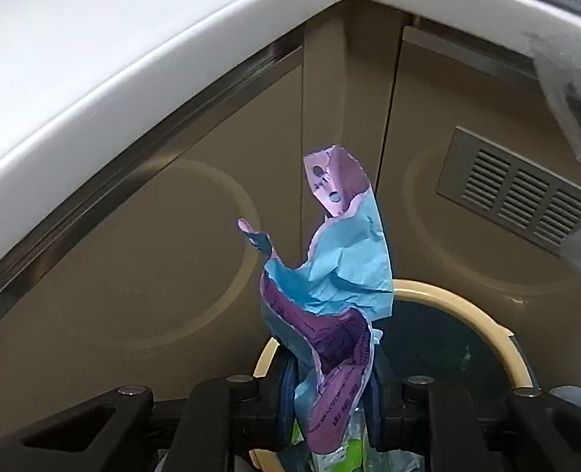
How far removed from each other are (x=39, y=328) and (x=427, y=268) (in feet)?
1.367

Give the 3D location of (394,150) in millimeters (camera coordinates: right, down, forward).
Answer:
(97, -81, 452)

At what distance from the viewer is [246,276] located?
1.437 ft

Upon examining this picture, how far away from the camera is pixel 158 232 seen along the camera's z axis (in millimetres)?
301

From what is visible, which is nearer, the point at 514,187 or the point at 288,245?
the point at 514,187

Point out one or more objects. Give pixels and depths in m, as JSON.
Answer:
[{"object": "round bin", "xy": [468, 309], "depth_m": 0.497}, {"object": "counter", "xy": [95, 16], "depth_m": 0.255}]

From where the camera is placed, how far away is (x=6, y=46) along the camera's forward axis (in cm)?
24.3

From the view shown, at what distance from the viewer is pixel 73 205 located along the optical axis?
23.2 cm

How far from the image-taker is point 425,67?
0.369 meters

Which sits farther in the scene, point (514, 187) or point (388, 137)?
point (388, 137)

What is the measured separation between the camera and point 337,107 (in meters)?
0.440

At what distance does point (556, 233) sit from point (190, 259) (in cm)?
31.1

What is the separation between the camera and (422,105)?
39.7 centimetres

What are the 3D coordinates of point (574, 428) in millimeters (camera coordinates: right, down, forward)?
(52, 36, 74)

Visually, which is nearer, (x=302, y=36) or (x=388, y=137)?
(x=302, y=36)

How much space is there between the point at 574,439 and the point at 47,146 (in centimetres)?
20.7

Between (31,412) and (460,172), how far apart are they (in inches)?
15.21

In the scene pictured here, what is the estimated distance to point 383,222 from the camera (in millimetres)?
531
